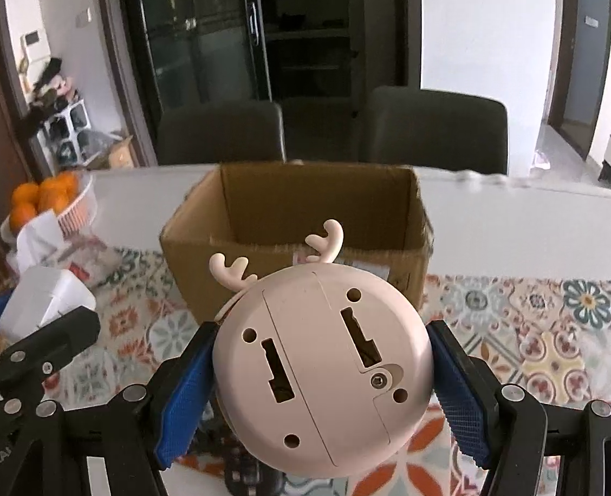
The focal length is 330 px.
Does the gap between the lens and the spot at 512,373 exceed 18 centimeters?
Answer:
yes
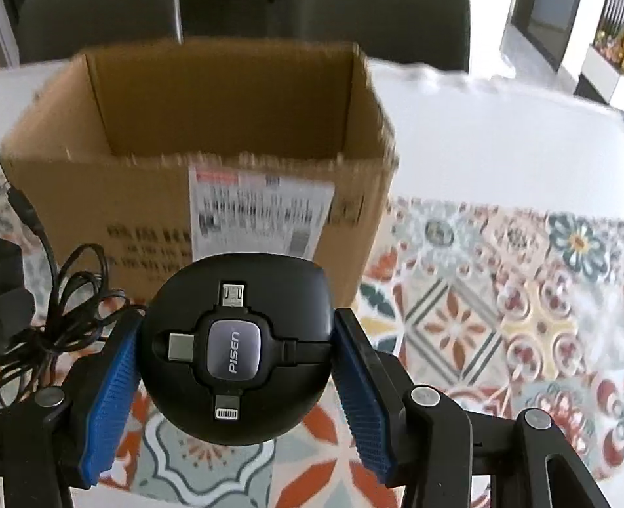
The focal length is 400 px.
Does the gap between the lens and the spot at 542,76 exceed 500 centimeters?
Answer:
no
